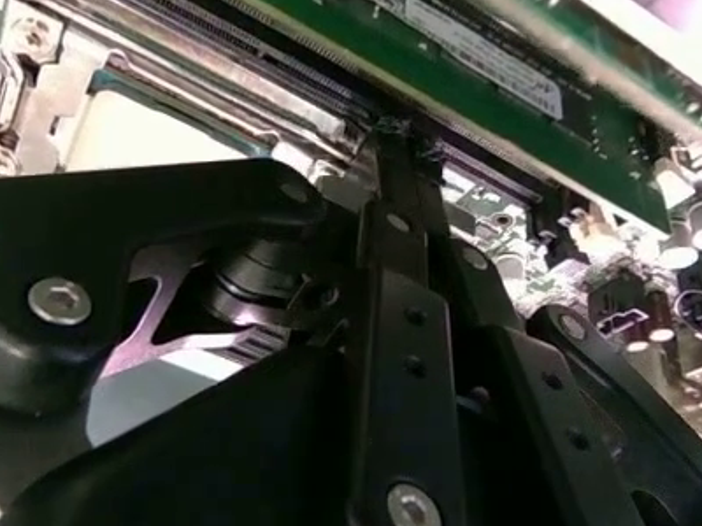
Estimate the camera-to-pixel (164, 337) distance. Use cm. 10.3
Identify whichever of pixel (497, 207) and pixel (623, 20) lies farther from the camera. pixel (497, 207)
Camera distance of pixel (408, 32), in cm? 10.7
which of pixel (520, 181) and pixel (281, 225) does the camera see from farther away pixel (520, 181)
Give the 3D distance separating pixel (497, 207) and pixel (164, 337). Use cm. 9.5
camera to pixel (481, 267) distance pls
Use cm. 12.1
